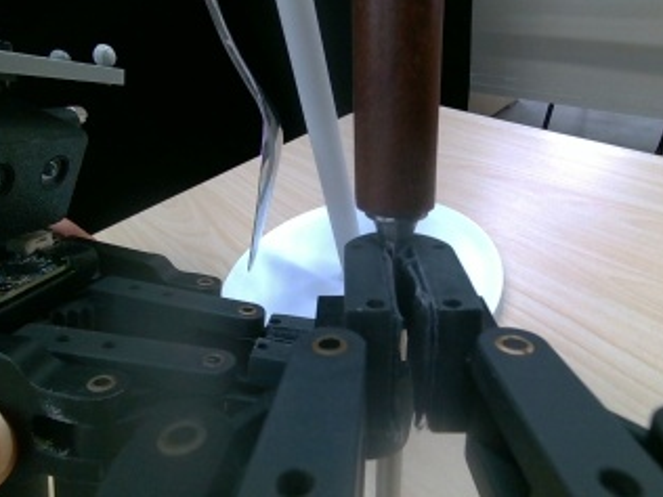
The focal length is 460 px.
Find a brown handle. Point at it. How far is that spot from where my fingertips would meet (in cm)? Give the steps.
Where the fingertips would meet: pixel (390, 271), depth ≈ 11.2 cm
Brown handle: pixel (395, 24), depth ≈ 8.9 cm
Ahead = object depth − fingertip depth = 8.9 − 11.2 = -2.3 cm
Right of the fingertips ≈ -0.1 cm
Down from the fingertips ≈ -5.0 cm
Distance = √(ahead² + right² + down²) = √((-2.3)² + (-0.1)² + (-5.0)²) = 5.5 cm
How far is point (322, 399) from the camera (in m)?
0.054
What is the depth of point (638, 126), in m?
1.592
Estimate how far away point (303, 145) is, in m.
0.564
